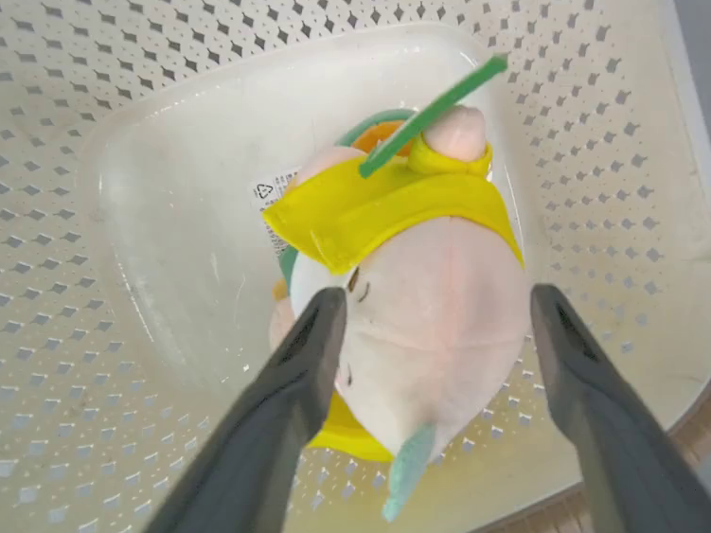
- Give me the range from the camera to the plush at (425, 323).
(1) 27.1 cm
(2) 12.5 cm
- 2
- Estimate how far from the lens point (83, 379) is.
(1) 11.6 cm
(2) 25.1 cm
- 2
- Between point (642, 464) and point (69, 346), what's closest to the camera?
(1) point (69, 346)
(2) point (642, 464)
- 2
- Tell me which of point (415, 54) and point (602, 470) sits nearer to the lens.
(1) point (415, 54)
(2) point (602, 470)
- 2
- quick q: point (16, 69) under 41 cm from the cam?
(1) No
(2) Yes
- 2
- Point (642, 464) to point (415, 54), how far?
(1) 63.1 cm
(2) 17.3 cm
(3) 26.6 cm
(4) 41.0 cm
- 3
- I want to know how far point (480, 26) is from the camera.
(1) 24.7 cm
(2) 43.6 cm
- 1
